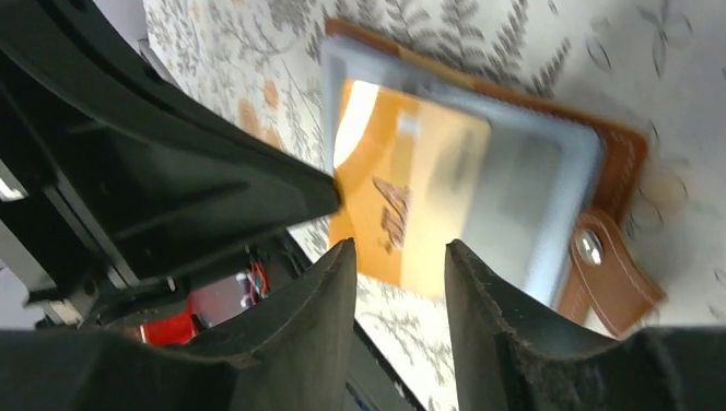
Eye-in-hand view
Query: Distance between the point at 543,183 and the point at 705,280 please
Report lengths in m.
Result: ~0.051 meters
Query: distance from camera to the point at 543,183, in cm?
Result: 14.3 centimeters, roughly.
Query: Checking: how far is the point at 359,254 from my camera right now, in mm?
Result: It's roughly 201 millimeters from the lens.
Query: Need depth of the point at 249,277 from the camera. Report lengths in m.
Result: Approximately 0.463 meters.
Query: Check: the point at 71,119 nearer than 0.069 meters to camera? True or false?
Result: False
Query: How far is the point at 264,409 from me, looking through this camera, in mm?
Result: Roughly 55 millimeters from the viewpoint.
